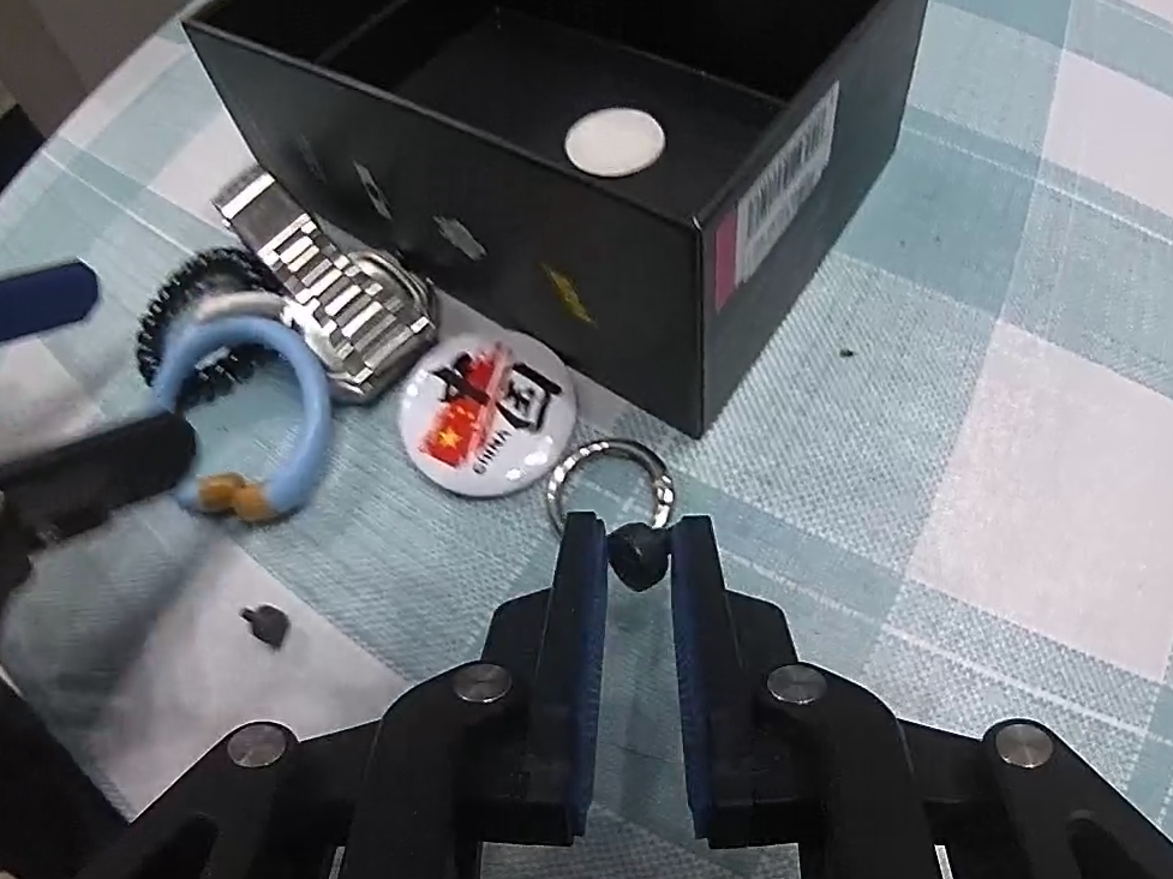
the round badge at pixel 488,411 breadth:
4 centimetres
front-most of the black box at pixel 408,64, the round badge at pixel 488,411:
The round badge
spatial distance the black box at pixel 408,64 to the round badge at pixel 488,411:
15 centimetres
